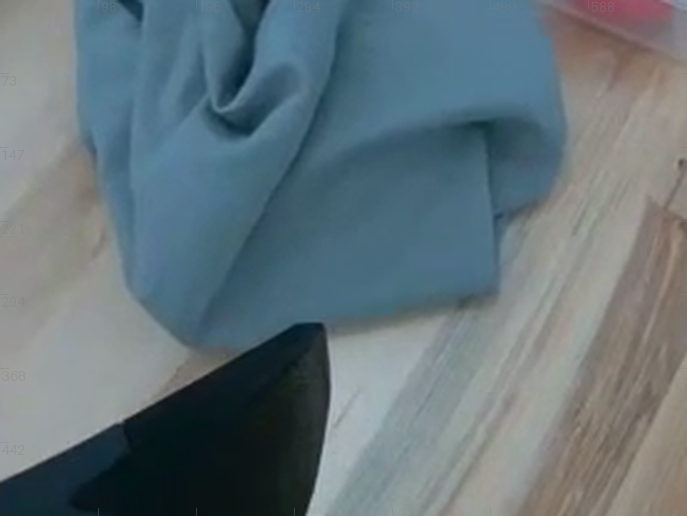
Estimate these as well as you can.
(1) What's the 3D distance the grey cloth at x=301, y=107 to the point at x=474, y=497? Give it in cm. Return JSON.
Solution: {"answer_cm": 15.1}
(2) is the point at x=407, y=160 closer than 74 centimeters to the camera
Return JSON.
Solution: {"answer": true}
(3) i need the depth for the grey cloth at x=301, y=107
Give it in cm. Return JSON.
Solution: {"answer_cm": 27.6}
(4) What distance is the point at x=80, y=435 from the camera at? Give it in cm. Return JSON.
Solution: {"answer_cm": 31.4}
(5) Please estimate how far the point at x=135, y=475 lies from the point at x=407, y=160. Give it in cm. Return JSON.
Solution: {"answer_cm": 23.6}
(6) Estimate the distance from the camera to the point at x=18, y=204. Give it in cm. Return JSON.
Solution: {"answer_cm": 35.1}
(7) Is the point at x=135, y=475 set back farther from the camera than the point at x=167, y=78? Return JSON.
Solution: {"answer": false}
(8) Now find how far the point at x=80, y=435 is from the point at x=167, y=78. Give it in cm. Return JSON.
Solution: {"answer_cm": 13.4}
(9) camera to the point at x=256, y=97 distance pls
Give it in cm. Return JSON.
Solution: {"answer_cm": 27.8}
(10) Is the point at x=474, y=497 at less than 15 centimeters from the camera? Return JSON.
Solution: {"answer": false}
